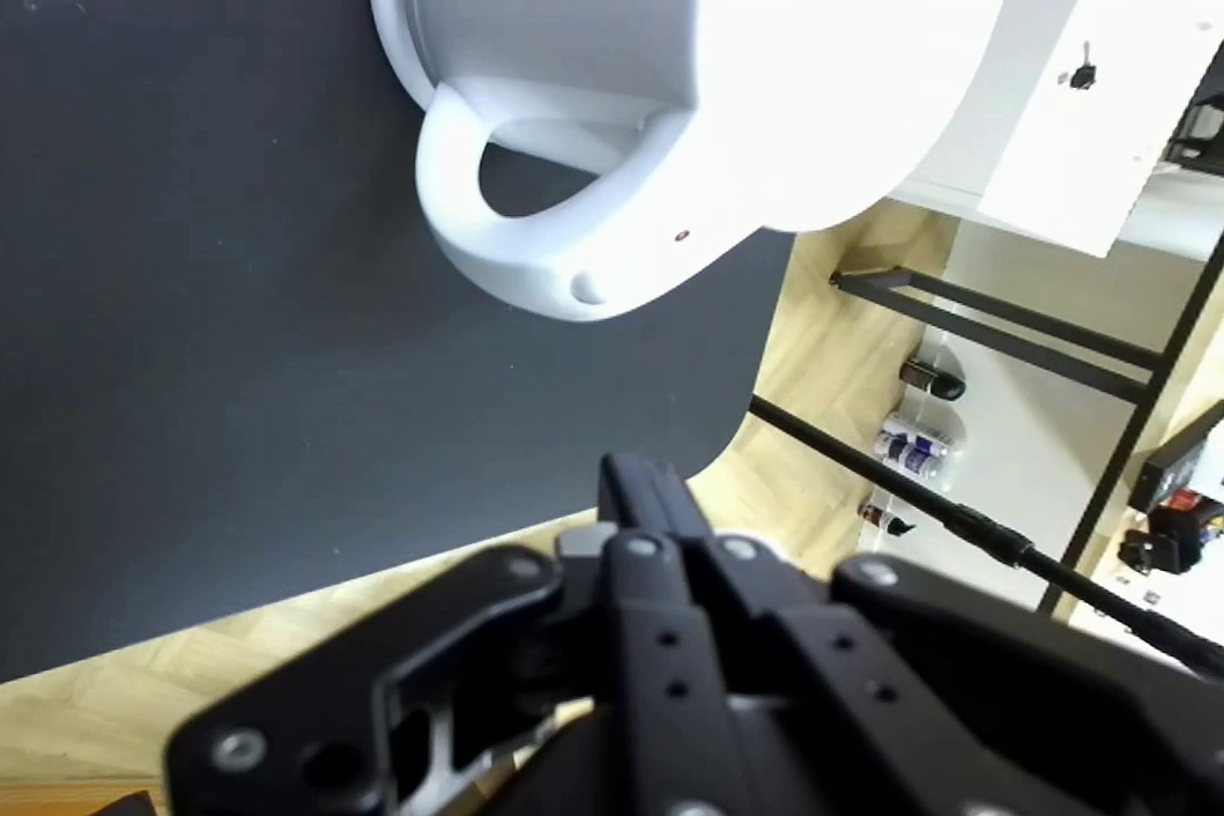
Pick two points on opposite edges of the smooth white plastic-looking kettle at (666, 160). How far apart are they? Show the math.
Actual size ≈ 16.5 cm
Edge pixels: (416, 160), (920, 160)
Apparent size = 920 − 416 = 504 px
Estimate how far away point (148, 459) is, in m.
0.37
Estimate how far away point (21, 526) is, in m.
0.35
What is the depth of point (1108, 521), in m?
1.52
